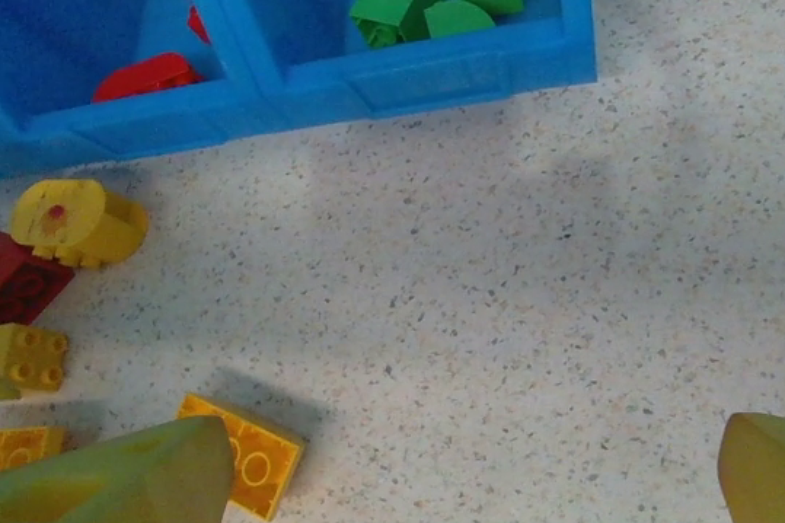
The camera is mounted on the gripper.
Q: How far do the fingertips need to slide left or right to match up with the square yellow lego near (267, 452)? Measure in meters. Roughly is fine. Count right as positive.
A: -0.09
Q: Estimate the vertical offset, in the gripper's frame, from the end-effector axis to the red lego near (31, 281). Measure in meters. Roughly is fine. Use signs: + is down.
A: 0.09
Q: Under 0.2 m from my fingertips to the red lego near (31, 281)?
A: No.
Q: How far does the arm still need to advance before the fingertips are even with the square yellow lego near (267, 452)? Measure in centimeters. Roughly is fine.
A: 11
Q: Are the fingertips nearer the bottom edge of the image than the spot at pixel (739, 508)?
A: No.
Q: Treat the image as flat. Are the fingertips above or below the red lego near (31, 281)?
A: Below.
